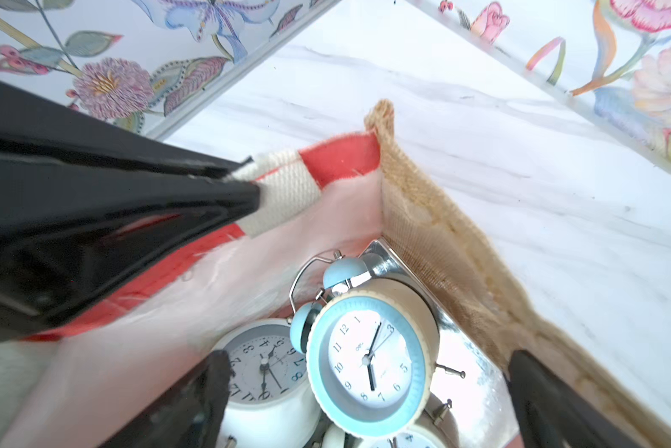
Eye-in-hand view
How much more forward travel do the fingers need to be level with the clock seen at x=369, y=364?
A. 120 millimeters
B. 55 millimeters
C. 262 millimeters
B.
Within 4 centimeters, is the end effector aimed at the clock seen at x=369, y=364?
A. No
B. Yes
A.
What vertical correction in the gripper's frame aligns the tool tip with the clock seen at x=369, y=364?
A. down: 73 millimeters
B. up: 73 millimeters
A.
